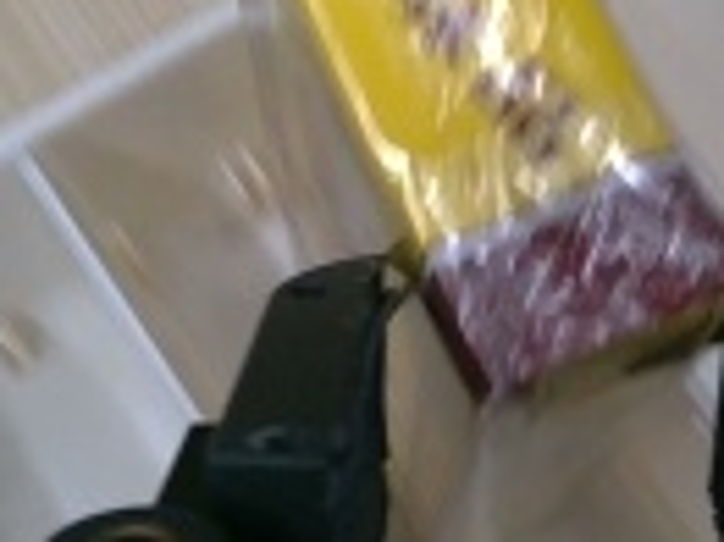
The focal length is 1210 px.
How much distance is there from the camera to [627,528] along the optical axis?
0.202 metres

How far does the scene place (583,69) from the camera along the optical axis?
3.73 inches

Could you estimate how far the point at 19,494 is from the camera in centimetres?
20.8

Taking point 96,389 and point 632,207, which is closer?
point 632,207

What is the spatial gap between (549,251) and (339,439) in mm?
29

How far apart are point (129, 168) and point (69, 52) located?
0.172 ft

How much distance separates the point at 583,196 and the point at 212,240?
133mm

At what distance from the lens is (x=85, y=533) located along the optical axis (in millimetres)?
71

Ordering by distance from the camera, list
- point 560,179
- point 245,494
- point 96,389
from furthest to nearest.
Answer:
point 96,389 > point 560,179 > point 245,494

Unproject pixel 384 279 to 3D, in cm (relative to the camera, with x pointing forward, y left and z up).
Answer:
(9.9, -0.2, -0.1)

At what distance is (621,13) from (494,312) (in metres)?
0.140

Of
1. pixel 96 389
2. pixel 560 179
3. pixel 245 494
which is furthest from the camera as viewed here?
pixel 96 389

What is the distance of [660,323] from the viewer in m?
0.089

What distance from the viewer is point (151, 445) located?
8.24 inches

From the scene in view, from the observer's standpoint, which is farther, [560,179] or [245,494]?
[560,179]

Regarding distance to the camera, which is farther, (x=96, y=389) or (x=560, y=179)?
(x=96, y=389)

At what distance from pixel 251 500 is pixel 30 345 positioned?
0.149 metres

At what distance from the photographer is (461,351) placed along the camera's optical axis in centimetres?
9.5

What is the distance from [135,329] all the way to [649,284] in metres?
0.136

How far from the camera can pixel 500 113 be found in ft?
0.325

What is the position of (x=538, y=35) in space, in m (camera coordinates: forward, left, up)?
(0.097, -0.014, 0.019)

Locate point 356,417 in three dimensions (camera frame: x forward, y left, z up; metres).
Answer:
(0.079, 0.000, -0.010)

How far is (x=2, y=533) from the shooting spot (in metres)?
0.206
